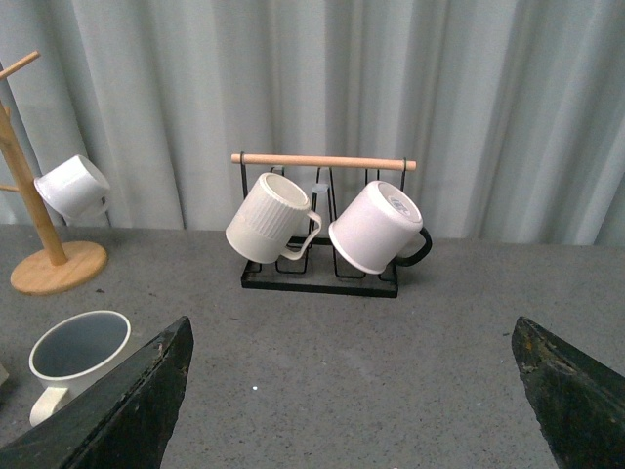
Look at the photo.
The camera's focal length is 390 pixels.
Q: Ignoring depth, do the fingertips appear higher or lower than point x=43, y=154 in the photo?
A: Lower.
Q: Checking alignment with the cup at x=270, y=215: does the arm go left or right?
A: Left.
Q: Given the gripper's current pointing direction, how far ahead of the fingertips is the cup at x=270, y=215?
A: 35.8 cm.
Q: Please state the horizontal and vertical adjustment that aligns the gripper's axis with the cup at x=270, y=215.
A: 6.3 cm to the left, 14.7 cm down.
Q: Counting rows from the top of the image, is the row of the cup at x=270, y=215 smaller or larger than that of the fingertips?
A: Smaller.
